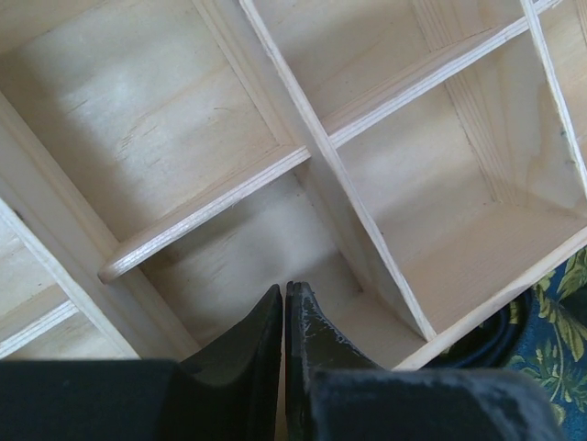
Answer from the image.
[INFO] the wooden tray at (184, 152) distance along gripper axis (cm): 4
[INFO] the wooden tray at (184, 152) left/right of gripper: left
